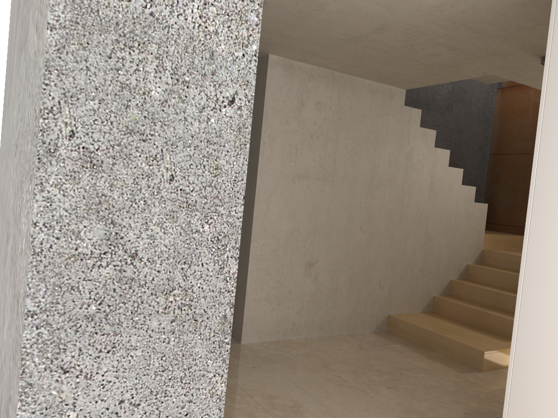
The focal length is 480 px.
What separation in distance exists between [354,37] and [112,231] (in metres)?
3.32

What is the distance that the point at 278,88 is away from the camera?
4.16 m

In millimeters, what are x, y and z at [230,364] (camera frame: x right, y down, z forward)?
(-367, 1187, 3675)

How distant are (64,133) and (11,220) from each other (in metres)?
0.47

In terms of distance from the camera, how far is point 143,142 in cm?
46

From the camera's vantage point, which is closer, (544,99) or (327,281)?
(544,99)

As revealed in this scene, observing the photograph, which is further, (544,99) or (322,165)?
(322,165)

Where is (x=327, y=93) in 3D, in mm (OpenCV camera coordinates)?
(441, -1059, 4420)

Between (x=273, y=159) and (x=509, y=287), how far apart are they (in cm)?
296

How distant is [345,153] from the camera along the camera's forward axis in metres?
4.58

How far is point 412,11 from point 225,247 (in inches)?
110

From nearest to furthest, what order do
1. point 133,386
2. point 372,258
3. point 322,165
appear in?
point 133,386
point 322,165
point 372,258

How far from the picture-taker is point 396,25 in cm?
313

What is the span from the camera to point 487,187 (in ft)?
22.5

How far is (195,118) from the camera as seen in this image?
0.48 metres

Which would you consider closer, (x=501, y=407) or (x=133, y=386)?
(x=133, y=386)

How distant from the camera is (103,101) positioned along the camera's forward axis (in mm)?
435

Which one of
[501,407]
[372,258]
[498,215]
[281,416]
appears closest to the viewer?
[281,416]

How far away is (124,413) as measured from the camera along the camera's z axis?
469 millimetres

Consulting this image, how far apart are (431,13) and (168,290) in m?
2.89

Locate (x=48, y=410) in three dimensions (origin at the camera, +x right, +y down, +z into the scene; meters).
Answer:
(-0.21, 0.18, 0.43)

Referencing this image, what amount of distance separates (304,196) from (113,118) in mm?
3965

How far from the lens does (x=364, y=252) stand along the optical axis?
15.8 ft
